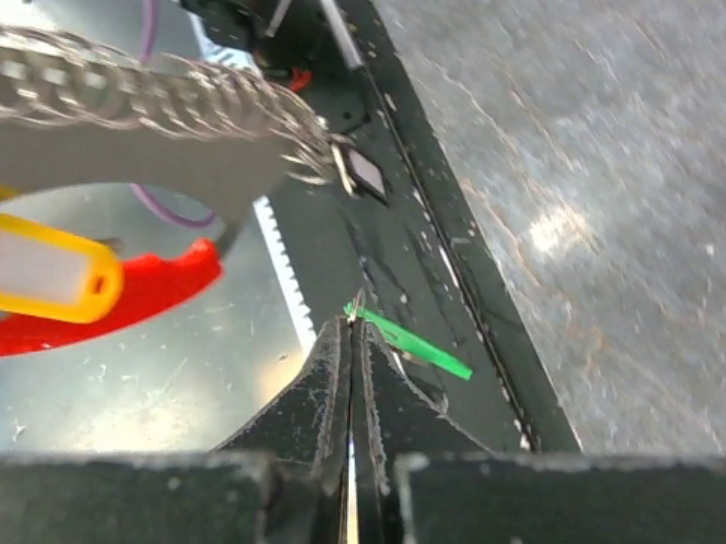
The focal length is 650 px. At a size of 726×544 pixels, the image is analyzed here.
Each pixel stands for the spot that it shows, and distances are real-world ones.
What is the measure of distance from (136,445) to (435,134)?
0.35 meters

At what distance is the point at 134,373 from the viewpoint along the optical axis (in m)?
0.55

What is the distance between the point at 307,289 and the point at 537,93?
222mm

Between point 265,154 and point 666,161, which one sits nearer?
point 265,154

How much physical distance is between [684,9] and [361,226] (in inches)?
10.58

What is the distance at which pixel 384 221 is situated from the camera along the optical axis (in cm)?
48.7

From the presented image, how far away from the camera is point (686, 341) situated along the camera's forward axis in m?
0.40

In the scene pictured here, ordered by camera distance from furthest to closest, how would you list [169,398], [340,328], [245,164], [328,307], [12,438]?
[12,438]
[169,398]
[328,307]
[245,164]
[340,328]

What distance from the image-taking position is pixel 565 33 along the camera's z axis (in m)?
0.46

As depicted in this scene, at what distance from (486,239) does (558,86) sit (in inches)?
4.77

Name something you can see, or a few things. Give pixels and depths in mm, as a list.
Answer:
- yellow tag [33, 272]: 152 mm

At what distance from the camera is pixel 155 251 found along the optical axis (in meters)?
0.56

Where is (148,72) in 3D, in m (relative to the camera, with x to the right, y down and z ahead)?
(-0.050, -0.046, 0.149)

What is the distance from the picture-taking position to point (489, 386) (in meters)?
0.44

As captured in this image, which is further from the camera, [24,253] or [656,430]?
[656,430]

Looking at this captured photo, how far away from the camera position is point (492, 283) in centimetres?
45.7

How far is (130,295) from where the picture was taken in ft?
0.62

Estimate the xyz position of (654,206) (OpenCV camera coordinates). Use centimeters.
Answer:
(18.9, -4.3, 42.0)
